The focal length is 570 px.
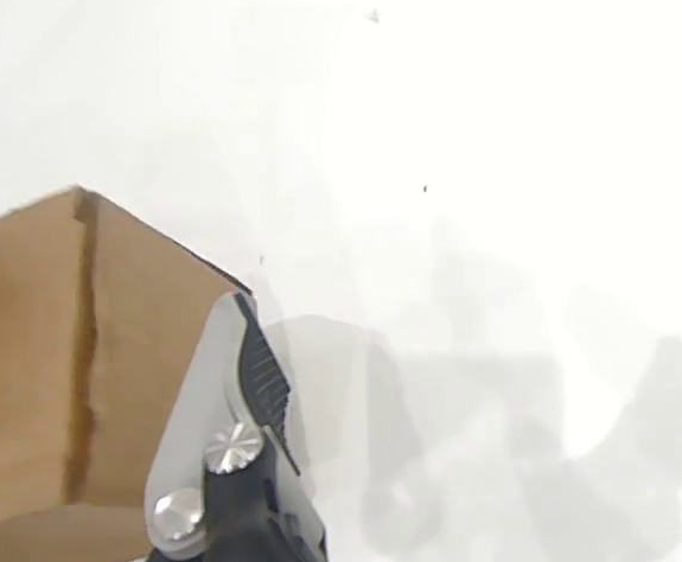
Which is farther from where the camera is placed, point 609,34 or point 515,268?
point 609,34

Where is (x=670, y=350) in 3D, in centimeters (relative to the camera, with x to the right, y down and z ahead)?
(13.1, 2.9, 20.3)

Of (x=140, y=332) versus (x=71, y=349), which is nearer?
(x=71, y=349)

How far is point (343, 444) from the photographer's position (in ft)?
0.77

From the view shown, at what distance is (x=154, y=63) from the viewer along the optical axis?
328mm

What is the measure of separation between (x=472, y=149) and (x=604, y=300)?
0.09 m

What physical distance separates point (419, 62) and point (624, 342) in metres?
0.17

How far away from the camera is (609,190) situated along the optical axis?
0.760ft

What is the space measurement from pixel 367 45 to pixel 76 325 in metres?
0.21

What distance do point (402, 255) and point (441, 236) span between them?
0.02 meters

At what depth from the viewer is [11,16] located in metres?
0.37

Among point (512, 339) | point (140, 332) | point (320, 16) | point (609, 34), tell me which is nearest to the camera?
point (140, 332)

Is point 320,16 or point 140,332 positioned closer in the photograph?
point 140,332

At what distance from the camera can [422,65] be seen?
0.28 meters

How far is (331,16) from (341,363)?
185mm

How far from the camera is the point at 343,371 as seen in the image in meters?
0.24

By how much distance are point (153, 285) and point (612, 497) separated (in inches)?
6.71

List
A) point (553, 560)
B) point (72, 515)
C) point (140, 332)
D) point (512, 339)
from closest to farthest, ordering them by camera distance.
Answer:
point (72, 515)
point (140, 332)
point (553, 560)
point (512, 339)

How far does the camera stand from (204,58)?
0.32m

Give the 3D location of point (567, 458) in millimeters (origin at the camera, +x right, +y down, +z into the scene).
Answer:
(86, 68, 204)

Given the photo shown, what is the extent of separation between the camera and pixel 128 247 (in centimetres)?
17.3

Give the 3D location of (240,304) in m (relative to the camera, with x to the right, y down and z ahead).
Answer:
(-0.017, 0.004, 0.117)

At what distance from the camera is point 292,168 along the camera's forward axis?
28.2 centimetres
